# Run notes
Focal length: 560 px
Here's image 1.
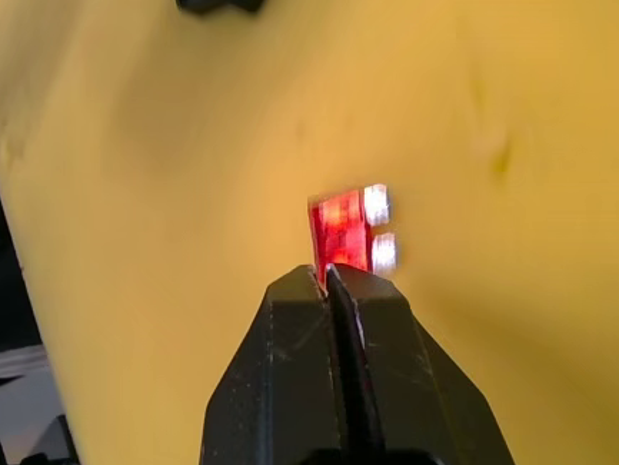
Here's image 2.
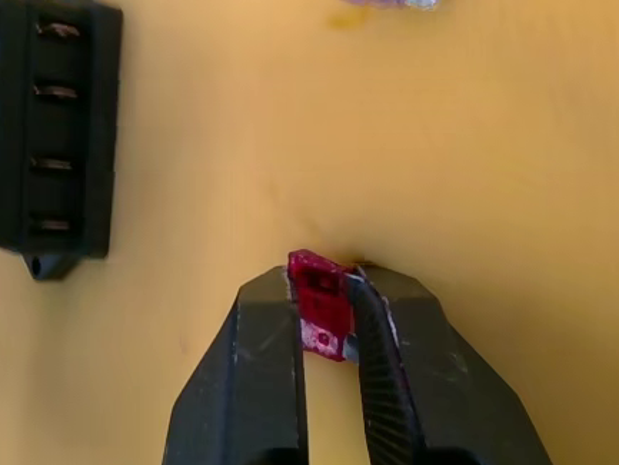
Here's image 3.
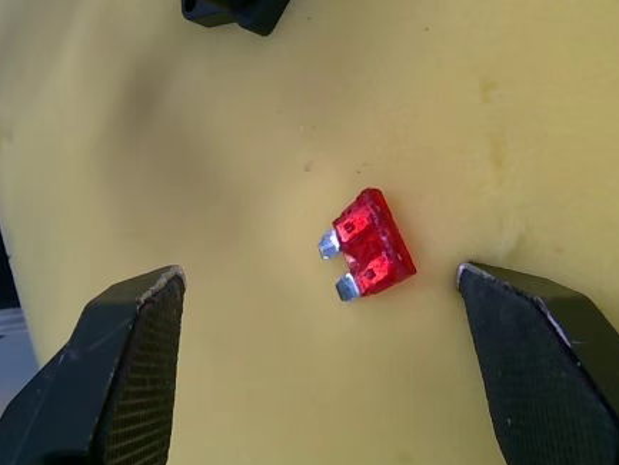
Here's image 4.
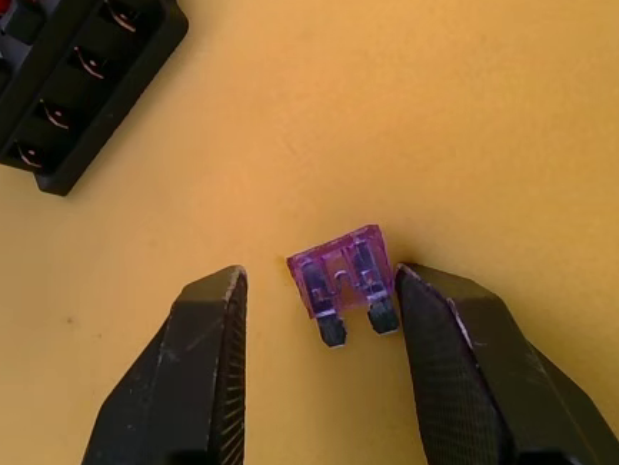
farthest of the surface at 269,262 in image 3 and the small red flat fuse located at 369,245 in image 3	surface at 269,262 in image 3
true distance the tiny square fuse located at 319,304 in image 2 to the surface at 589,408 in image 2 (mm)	44
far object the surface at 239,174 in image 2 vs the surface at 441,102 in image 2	surface at 239,174 in image 2
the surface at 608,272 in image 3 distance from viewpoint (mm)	84
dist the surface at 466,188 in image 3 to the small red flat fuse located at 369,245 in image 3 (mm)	21
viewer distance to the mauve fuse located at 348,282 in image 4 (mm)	99
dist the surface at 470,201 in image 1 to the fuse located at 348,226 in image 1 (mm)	29
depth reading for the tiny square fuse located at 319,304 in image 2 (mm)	100
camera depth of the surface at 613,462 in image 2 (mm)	72
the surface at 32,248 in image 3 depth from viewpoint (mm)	231
